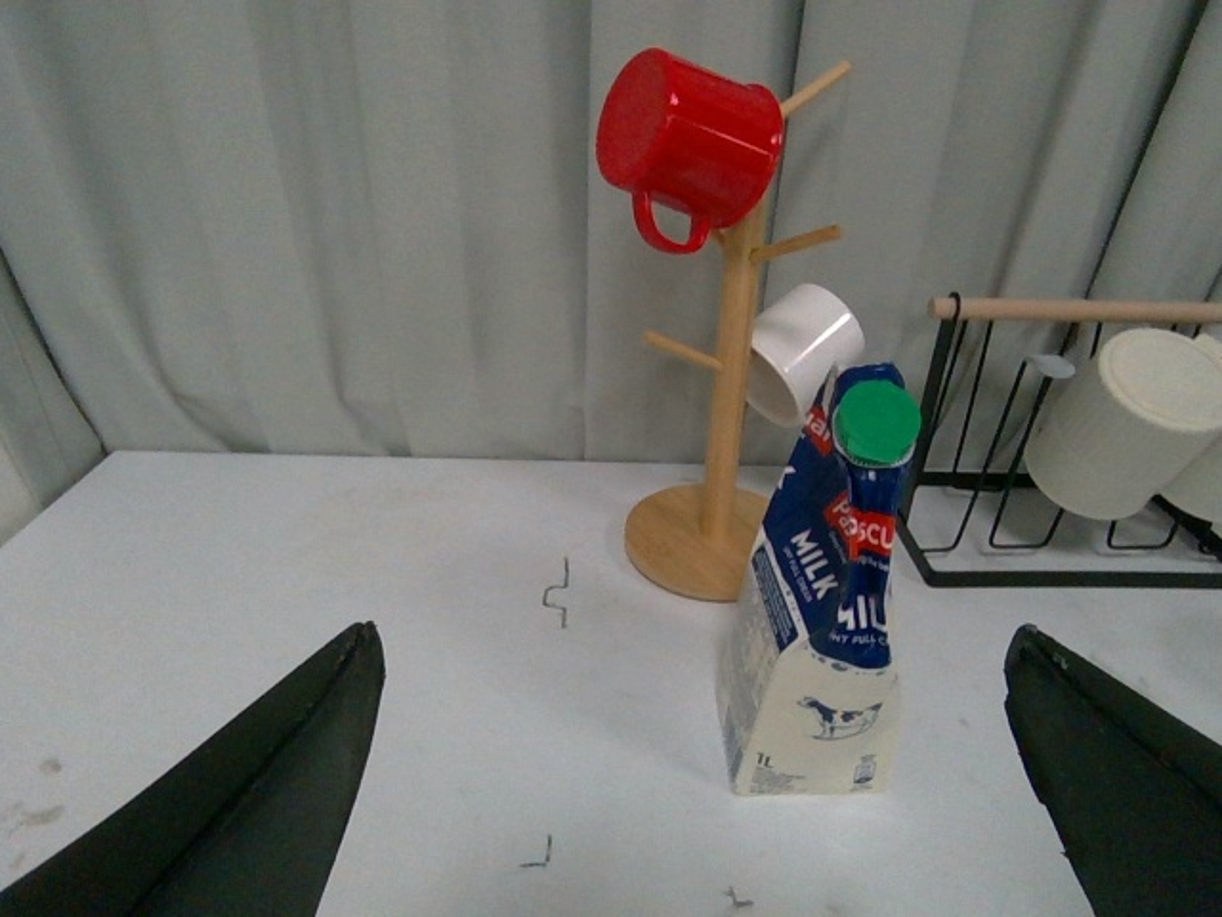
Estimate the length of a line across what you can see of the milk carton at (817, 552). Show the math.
Real span ≈ 19.7 cm
Edge pixels: (801, 792), (830, 380)
Apparent span = √((830 - 801)² + (792 - 380)²) = 413 px
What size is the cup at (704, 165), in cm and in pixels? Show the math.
Real span ≈ 9.1 cm
Edge pixels: (598, 126), (766, 188)
Apparent span = √((766 - 598)² + (188 - 126)²) = 179 px
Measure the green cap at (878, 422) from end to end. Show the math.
Real span ≈ 2.9 cm
Edge pixels: (836, 409), (914, 434)
Apparent span = √((914 - 836)² + (434 - 409)²) = 82 px
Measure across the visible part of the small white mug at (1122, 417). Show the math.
Real span ≈ 7.9 cm
Edge pixels: (1079, 374), (1177, 473)
Apparent span = √((1177 - 1079)² + (473 - 374)²) = 139 px
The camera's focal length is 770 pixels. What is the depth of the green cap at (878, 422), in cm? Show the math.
Distance = focal length · real span / apparent span = 770 · 2.9 / 82 = 27.2 cm
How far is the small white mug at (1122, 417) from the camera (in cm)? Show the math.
Distance = focal length · real span / apparent span = 770 · 7.9 / 139 = 43.8 cm
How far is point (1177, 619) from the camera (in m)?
0.490
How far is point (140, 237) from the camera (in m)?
0.523
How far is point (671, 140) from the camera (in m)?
0.351
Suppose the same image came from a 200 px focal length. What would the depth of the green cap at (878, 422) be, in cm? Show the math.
Distance = focal length · real span / apparent span = 200 · 2.9 / 82 = 7.1 cm
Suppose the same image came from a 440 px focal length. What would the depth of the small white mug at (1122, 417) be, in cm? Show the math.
Distance = focal length · real span / apparent span = 440 · 7.9 / 139 = 25.0 cm
